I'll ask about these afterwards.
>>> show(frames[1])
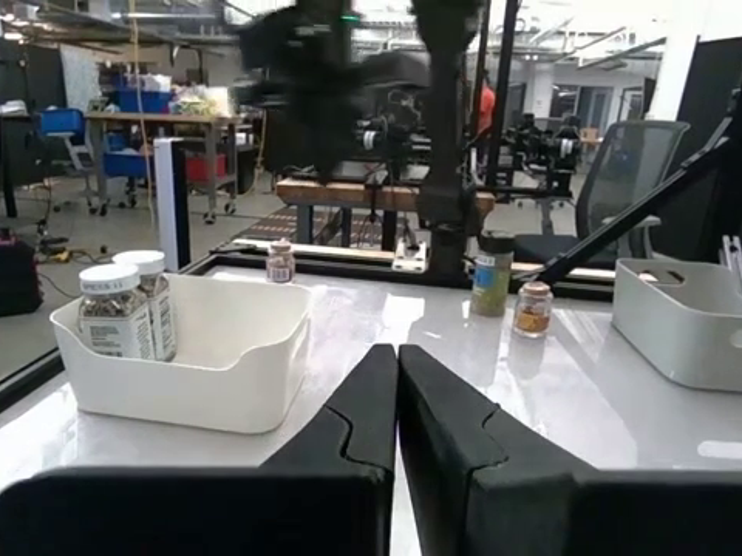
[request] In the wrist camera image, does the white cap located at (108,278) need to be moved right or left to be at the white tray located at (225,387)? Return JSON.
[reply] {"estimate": "right"}
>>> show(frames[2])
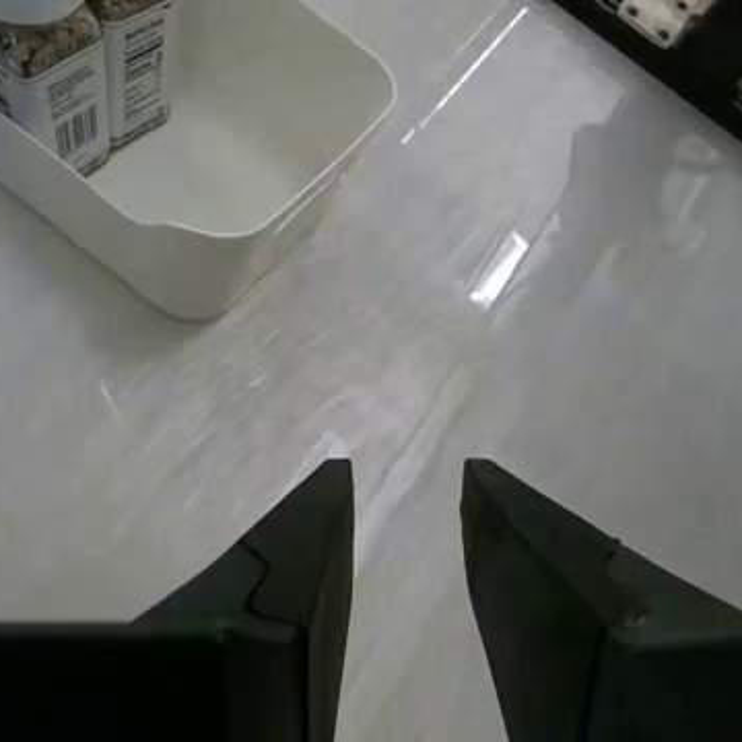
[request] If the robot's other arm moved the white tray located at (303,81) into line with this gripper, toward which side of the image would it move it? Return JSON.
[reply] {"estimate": "right"}
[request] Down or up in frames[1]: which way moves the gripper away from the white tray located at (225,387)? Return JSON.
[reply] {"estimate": "up"}
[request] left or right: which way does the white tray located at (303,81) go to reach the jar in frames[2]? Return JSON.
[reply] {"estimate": "left"}
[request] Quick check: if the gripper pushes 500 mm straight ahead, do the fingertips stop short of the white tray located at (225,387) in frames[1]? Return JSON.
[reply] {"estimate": false}
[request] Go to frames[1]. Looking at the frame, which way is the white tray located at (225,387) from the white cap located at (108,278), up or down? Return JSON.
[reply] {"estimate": "down"}
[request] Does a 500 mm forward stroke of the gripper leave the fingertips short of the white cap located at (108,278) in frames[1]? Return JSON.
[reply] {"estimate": false}
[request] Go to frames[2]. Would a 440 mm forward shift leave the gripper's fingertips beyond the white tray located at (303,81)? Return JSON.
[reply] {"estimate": true}
